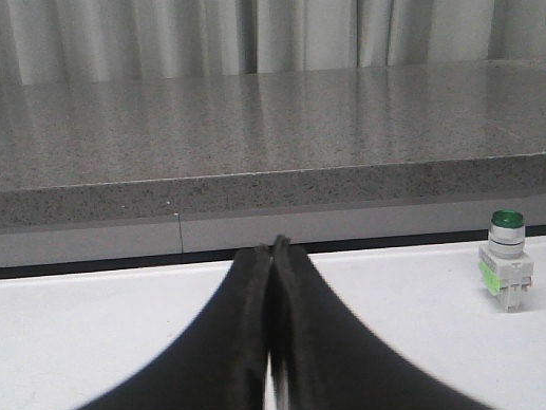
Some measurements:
How far does the camera sit from the spot at pixel (1, 261), in mm?
Answer: Around 542 mm
Depth to the spot at pixel (152, 255), please. Give it in mm.
Answer: Around 559 mm
What is the direct line distance between the spot at pixel (129, 364) and the spot at pixel (152, 255), in mm?
Answer: Around 160 mm
i need the depth for the spot at pixel (301, 150)
Give it in mm.
Answer: Around 571 mm
